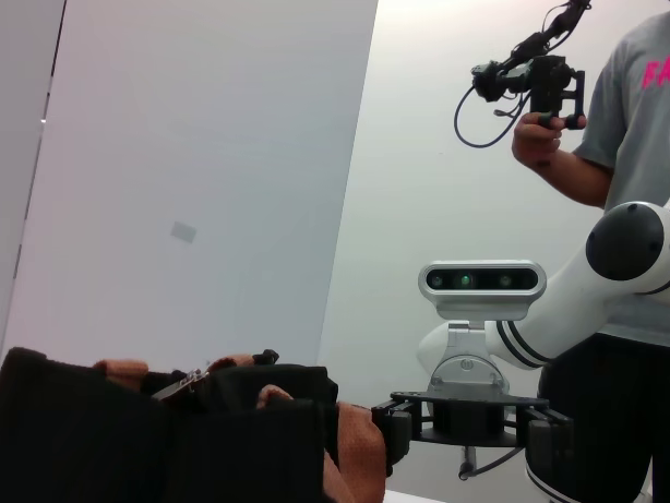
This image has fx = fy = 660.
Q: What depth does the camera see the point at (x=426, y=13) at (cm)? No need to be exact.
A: 244 centimetres
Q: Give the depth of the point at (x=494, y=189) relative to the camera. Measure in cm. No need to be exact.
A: 241 centimetres
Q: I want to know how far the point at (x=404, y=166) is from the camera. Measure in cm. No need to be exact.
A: 242 centimetres
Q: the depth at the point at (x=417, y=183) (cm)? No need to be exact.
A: 242 centimetres
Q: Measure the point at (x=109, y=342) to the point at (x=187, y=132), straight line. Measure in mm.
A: 280 millimetres
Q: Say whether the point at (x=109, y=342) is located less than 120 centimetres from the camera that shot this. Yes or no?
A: Yes
